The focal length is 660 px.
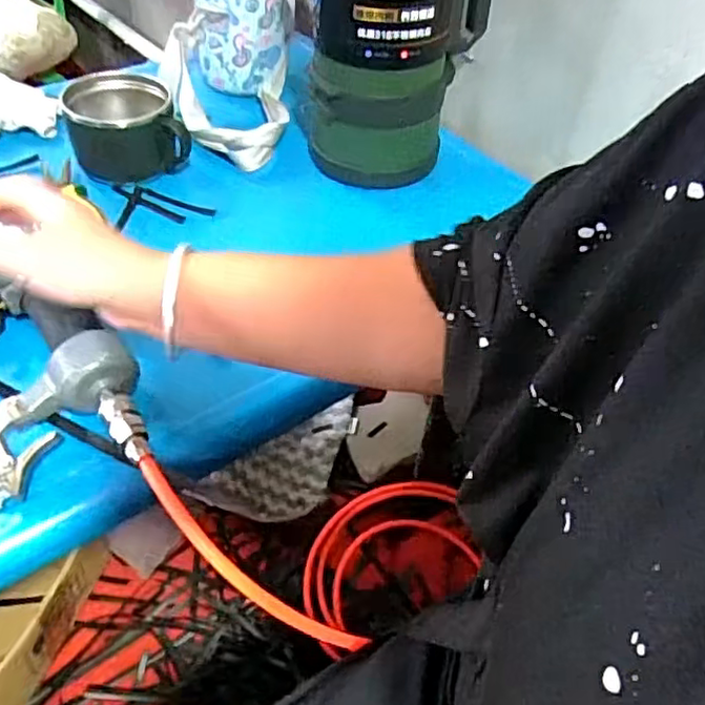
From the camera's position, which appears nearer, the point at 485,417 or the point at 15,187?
the point at 485,417

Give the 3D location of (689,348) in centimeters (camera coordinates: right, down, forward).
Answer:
(10.2, -0.2, 19.5)

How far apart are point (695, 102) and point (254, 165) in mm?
582

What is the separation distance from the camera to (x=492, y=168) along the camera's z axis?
28.08 inches

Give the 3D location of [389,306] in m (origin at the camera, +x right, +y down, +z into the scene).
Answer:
(0.023, -0.030, 0.386)

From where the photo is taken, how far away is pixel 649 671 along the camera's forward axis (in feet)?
0.573

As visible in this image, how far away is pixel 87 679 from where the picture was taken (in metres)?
0.851

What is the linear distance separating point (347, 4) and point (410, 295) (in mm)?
355

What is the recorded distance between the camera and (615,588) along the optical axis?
0.640ft

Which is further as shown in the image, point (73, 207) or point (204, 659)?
point (204, 659)

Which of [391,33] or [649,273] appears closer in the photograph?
[649,273]

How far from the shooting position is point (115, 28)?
5.338ft

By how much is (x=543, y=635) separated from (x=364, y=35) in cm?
54.4

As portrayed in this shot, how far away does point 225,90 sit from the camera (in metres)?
0.851

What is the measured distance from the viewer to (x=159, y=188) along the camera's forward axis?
2.330 feet

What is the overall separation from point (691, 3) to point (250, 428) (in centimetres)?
51.6

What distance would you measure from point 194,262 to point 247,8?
1.681 ft

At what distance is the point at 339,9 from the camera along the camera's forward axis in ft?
1.937

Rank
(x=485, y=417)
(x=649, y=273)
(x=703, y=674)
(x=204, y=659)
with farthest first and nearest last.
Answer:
1. (x=204, y=659)
2. (x=485, y=417)
3. (x=649, y=273)
4. (x=703, y=674)

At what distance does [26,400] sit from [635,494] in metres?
0.399

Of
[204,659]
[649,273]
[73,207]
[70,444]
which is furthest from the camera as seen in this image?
[204,659]

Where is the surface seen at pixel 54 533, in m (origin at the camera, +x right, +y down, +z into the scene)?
(-0.190, 0.112, 0.442)

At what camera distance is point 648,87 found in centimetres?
63.1
